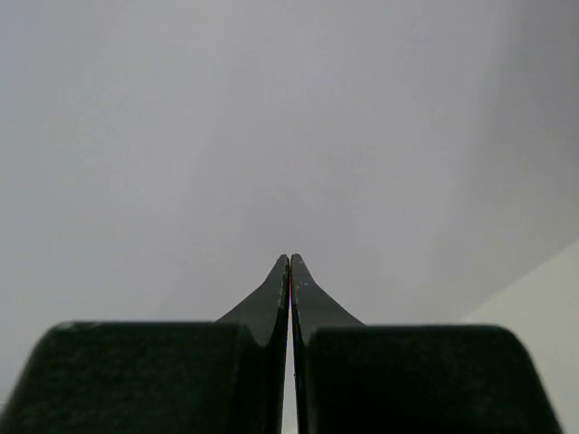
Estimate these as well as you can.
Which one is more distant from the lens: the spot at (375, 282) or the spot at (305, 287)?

The spot at (375, 282).

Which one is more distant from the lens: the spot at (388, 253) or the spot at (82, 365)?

The spot at (388, 253).

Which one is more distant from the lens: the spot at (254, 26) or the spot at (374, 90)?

The spot at (374, 90).

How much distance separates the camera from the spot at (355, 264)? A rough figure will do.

44 cm.

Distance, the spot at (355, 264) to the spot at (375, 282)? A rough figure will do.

5 cm.

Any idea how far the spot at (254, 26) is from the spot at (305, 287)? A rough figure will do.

24 cm.

